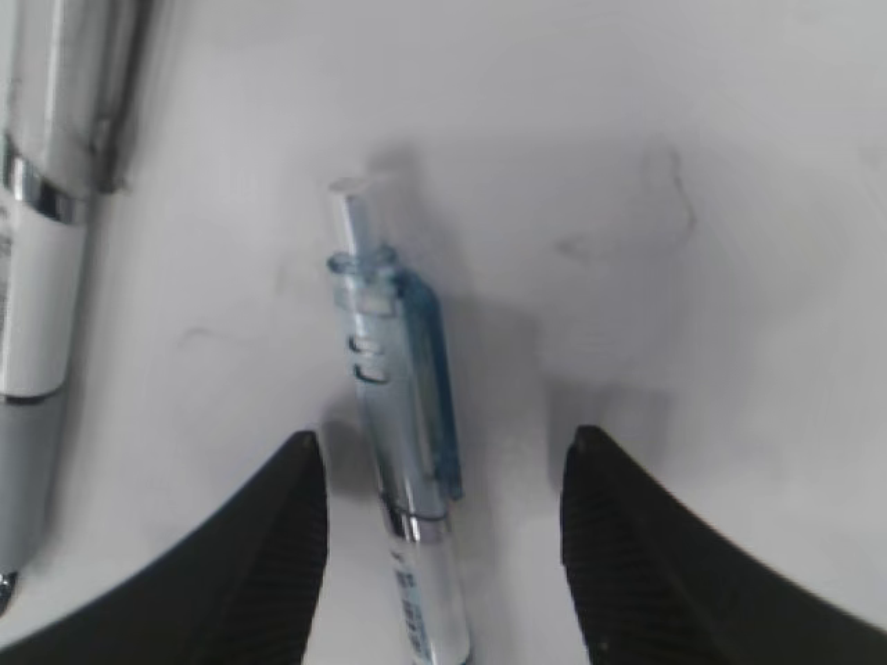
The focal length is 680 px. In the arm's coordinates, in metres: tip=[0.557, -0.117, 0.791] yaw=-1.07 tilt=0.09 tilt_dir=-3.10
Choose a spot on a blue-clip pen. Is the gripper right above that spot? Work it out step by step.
Blue-clip pen: pixel (404, 459)
Going straight down, the gripper lands at: (439, 448)
Gap right in the image ≈ -0.006 m
Gap up in the image ≈ 0.004 m
Image right, in the arm's axes = (cos(yaw), sin(yaw)) = (cos(-1.07), sin(-1.07)) = (0.480, -0.877)
Image up, in the arm's axes = (-sin(yaw), cos(yaw)) = (0.877, 0.480)
Move = gap right · image right + gap up · image up = -0.006 · (0.480, -0.877) + 0.004 · (0.877, 0.480) = (0.001, 0.007) m
Target = tip + move = (0.557, -0.117) + (0.001, 0.007) = (0.558, -0.110) m
Distance to move = √(0.001² + 0.007²) = 0.007 m
Lined up (within 0.02 m)? 0.007 < 0.02, so yes
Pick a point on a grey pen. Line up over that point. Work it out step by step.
Grey pen: pixel (42, 277)
Going straight down, the gripper lands at: (439, 448)
Gap right in the image ≈ -0.058 m
Gap up in the image ≈ 0.036 m
Image right, in the arm's axes = (cos(yaw), sin(yaw)) = (cos(-1.07), sin(-1.07)) = (0.480, -0.877)
Image up, in the arm's axes = (-sin(yaw), cos(yaw)) = (0.877, 0.480)
Move = gap right · image right + gap up · image up = -0.058 · (0.480, -0.877) + 0.036 · (0.877, 0.480) = (0.004, 0.068) m
Target = tip + move = (0.557, -0.117) + (0.004, 0.068) = (0.561, -0.049) m
Distance to move = √(0.004² + 0.068²) = 0.068 m
Already lined up (within 0.02 m)? 0.068 ≥ 0.02, so no
